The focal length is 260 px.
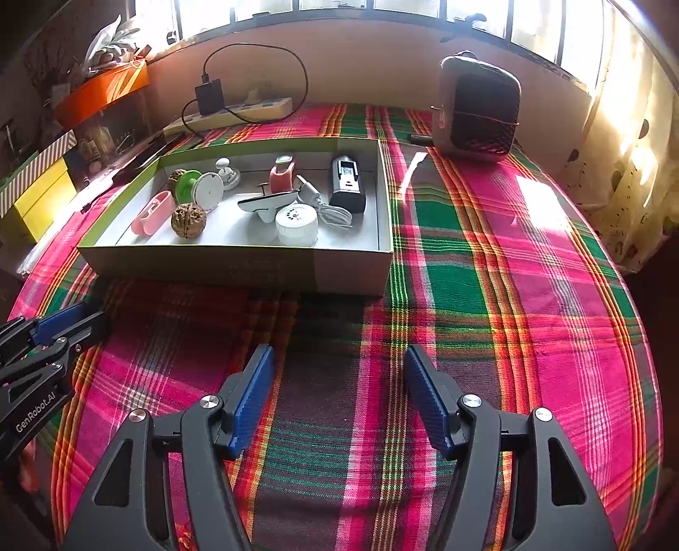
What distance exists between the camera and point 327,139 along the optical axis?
0.21 m

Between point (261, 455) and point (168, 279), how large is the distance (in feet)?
0.41

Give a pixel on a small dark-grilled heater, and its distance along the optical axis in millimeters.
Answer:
(479, 110), 216 millimeters

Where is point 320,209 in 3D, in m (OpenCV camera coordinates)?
(-0.013, -0.055, 0.185)

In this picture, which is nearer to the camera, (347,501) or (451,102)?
(347,501)

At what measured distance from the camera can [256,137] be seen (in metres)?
0.32

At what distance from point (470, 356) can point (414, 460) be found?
0.06 meters

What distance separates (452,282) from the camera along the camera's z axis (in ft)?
0.50

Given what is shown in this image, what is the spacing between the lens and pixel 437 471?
88 mm

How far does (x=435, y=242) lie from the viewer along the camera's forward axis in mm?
177

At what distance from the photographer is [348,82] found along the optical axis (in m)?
0.41

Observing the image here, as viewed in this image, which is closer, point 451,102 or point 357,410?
point 357,410

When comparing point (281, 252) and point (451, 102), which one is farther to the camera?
point (451, 102)

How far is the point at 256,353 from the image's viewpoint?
4.06 inches

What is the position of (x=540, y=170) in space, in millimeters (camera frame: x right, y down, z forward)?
(332, -186, 299)

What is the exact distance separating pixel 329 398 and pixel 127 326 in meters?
0.14

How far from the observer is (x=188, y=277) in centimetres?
14.6

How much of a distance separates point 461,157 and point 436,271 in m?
0.21
